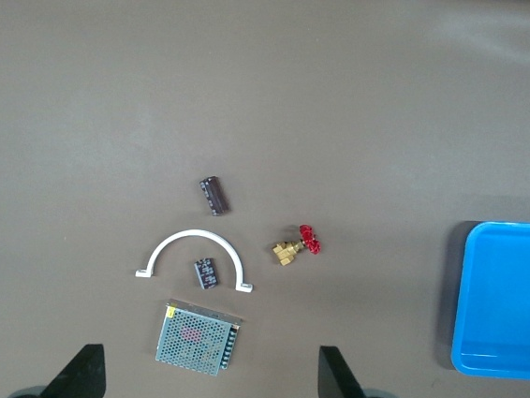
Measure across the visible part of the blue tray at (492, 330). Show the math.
Physical size ≈ 26.2 cm
Opposite edges: (491, 222), (491, 375)
Apparent size = 375 - 222 = 153 px
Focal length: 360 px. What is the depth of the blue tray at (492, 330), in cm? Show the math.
Depth = focal length × physical size / apparent size = 360 × 26.2 / 153 = 61.6 cm
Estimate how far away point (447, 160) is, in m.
0.602
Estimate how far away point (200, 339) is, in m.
0.615
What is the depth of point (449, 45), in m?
0.582
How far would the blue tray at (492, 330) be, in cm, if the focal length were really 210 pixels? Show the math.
Depth = focal length × physical size / apparent size = 210 × 26.2 / 153 = 36.0 cm
